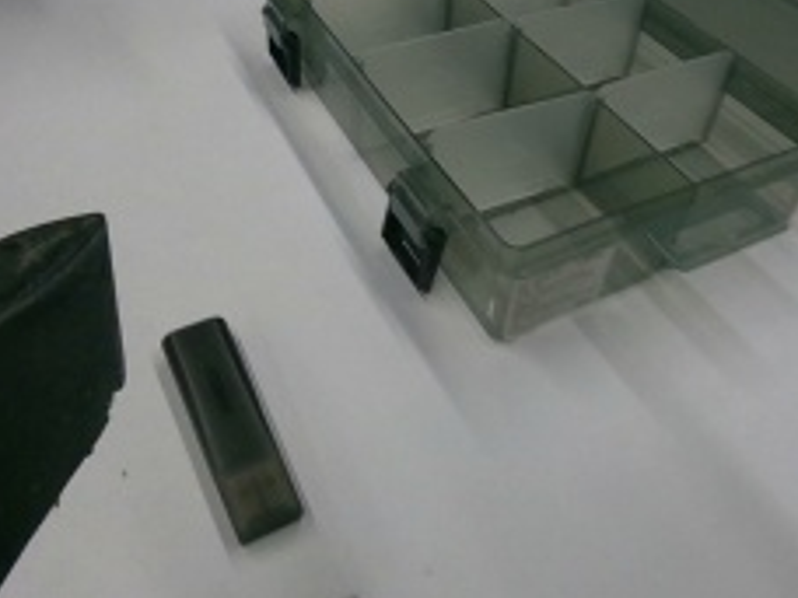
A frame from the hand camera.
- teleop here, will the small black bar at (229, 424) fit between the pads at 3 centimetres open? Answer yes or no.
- Yes.
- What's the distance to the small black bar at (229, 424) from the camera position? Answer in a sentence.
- The small black bar at (229, 424) has a depth from the camera of 7.5 inches.
